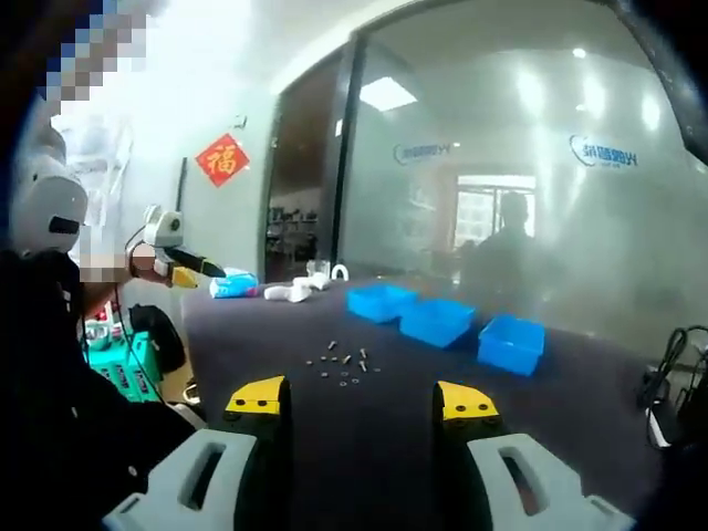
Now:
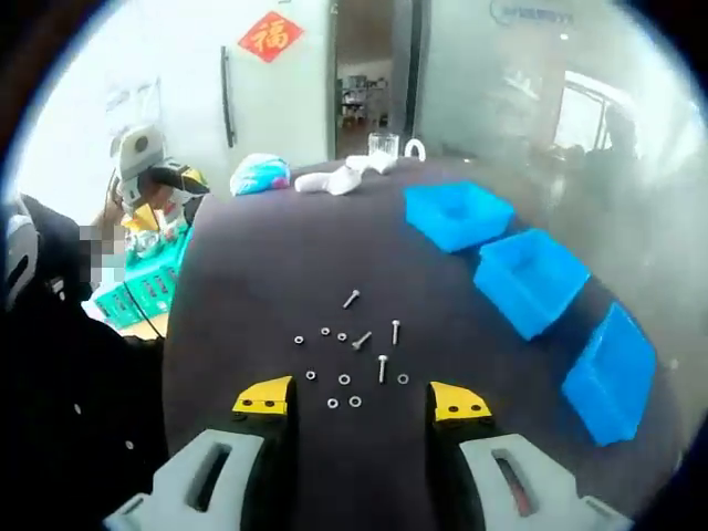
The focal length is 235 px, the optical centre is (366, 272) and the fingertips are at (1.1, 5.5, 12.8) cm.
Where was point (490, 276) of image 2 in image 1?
[409, 321]
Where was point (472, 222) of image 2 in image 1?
[393, 302]
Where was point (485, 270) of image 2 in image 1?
[405, 321]
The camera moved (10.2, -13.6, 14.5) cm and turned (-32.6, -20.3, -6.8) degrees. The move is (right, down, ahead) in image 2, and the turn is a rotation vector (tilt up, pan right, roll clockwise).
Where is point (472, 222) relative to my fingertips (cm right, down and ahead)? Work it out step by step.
In image 1: (393, 302)
Lens distortion: too large to triangulate
Depth by eye ≈ 30.0 cm
Right of the camera ≈ 14.9 cm
Down from the camera ≈ -6.9 cm
From the fingertips = (right, down, depth) - fingertips = (14.9, -6.9, 30.0) - (1.1, 5.5, 12.8) = (13.8, -12.4, 17.2) cm
Would the fingertips close on that exact spot? no
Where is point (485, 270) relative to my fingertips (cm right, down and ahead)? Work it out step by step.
In image 1: (405, 321)
Lens distortion: small
With the camera's turn undone = (405, 321) rotated by (32.6, 20.3, 6.8) degrees = (508, 190)
Parallax in y = 190 - 270 = -80 px
Pixels from centre = 190 - 272 = -82 px
Depth = (focal length * move down - pixels from centre * move ahead) / parallax = (235 * (-13.6) - (-82) * 14.5) / (-80) = (-3196 - (-1189)) / (-80) = -2007 / (-80) = 25.1 cm
Right of the camera ≈ 13.9 cm
Down from the camera ≈ -0.2 cm
From the fingertips = (right, down, depth) - fingertips = (13.9, -0.2, 25.1) - (1.1, 5.5, 12.8) = (12.8, -5.7, 12.3) cm
Would the fingertips close on that exact spot? no
